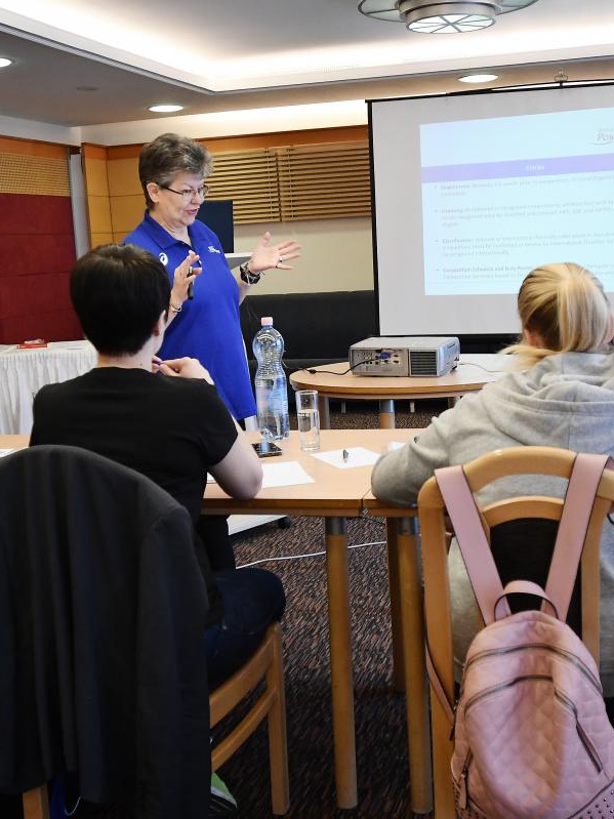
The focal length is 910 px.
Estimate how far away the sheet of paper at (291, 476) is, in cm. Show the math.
Opposite edges: (261, 484), (313, 480)
True span ≈ 12.1 cm
Apparent span = √((313 - 261)² + (484 - 480)²) = 52 px
Distance = focal length × true span / apparent span = 910 × 12.1 / 52 = 211.8 cm
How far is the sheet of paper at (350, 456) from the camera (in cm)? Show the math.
Opposite edges: (317, 459), (378, 453)
True span ≈ 15.2 cm
Apparent span = √((378 - 317)² + (459 - 453)²) = 61 px
Distance = focal length × true span / apparent span = 910 × 15.2 / 61 = 226.8 cm
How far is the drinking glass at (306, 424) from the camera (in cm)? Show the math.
Opposite edges: (307, 389), (311, 452)
True span ≈ 16.6 cm
Apparent span = √((311 - 307)² + (452 - 389)²) = 63 px
Distance = focal length × true span / apparent span = 910 × 16.6 / 63 = 239.8 cm
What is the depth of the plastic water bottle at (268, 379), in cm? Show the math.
Opposite edges: (266, 316), (274, 441)
True span ≈ 35.5 cm
Apparent span = √((274 - 266)² + (441 - 316)²) = 125 px
Distance = focal length × true span / apparent span = 910 × 35.5 / 125 = 258.4 cm
